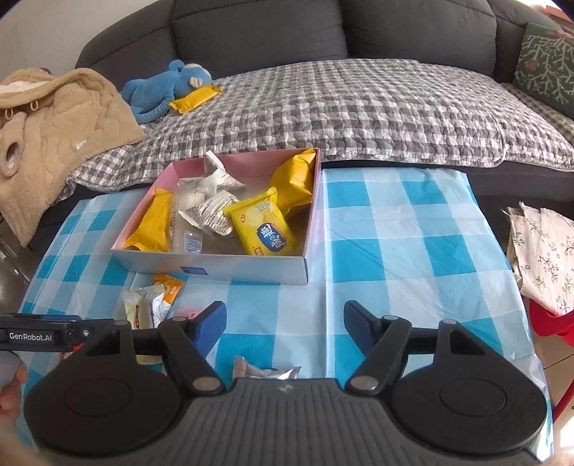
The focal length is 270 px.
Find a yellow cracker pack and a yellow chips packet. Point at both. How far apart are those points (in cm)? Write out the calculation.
Yellow cracker pack: pixel (200, 96), depth ~ 57.2 cm
Yellow chips packet: pixel (260, 224), depth ~ 28.4 cm
Offset across the image ~ 39.6 cm
Depth offset = 57.2 - 28.4 = 28.8 cm
Straight-line distance = sqrt(offset across the image**2 + depth offset**2) = sqrt(39.6**2 + 28.8**2) = 49.0 cm
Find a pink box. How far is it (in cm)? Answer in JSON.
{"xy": [254, 169], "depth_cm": 40.1}
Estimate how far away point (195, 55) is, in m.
0.700
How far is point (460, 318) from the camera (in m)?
0.214
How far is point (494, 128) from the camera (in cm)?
33.9
